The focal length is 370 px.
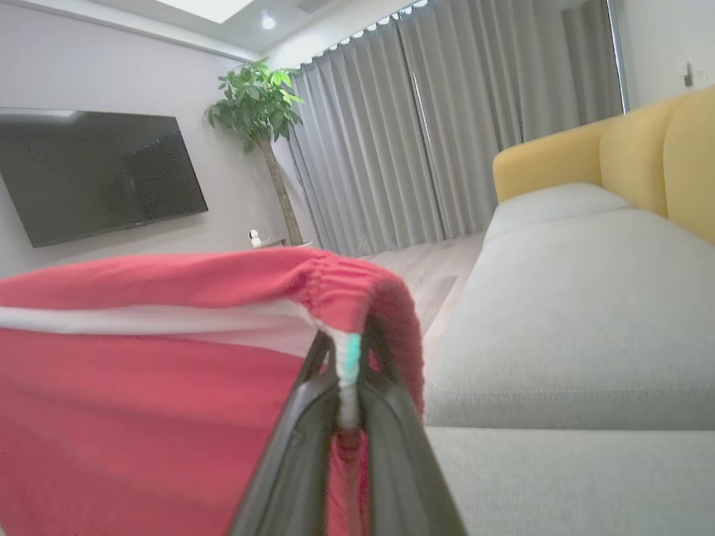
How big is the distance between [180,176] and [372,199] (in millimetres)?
1859

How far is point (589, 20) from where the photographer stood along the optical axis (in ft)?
9.28

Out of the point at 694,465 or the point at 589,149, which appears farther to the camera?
the point at 589,149

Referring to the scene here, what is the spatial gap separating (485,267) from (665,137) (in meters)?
0.74

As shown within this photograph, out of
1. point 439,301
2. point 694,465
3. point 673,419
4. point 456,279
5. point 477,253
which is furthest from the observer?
point 477,253

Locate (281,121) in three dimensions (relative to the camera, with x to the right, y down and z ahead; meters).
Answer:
(-0.647, -1.247, 3.220)

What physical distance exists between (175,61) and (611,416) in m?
3.42

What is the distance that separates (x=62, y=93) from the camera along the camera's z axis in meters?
2.06

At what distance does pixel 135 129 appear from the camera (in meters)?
2.38

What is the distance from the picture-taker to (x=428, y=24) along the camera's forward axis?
3265mm

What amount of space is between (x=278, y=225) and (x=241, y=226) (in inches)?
19.61

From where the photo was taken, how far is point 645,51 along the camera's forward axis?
2166mm

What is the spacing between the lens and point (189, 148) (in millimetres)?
2796

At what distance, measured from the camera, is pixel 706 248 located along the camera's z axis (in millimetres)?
739

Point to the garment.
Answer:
[115,388]

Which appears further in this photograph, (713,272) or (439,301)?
(439,301)

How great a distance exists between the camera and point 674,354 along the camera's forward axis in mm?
444

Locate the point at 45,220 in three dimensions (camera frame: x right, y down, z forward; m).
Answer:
(-1.597, -0.245, 1.813)
